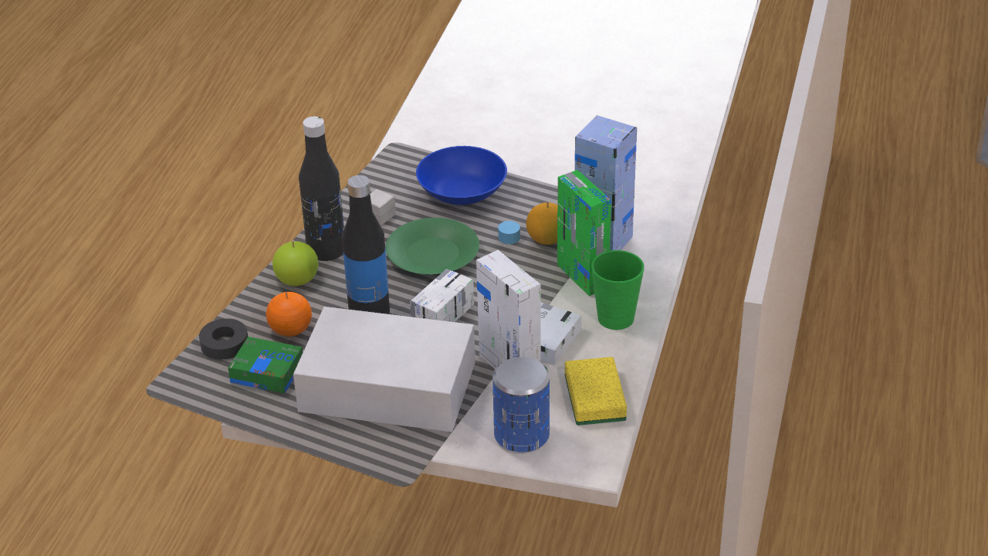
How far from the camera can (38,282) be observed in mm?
3477

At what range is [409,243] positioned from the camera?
8.373ft

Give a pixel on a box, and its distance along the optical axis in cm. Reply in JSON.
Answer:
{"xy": [610, 171], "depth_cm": 242.3}

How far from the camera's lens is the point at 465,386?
229.1cm

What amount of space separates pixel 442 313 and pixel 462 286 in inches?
2.21

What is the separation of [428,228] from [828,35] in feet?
2.301

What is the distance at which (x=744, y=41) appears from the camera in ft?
9.917

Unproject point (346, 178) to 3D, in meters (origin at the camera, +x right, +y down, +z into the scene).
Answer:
(-0.333, -0.223, 3.753)

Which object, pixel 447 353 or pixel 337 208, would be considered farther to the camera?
pixel 337 208

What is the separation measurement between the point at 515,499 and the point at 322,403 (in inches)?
31.31

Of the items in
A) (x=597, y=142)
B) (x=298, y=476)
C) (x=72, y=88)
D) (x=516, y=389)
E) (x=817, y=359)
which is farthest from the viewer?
(x=72, y=88)

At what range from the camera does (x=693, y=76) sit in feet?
9.613

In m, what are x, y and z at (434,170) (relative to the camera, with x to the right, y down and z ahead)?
(-0.096, -0.173, 2.683)

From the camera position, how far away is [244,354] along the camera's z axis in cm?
231.9

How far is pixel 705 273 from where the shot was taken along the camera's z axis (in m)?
3.458

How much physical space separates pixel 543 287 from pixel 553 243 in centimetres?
9.8

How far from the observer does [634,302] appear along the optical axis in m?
2.367

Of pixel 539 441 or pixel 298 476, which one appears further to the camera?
pixel 298 476
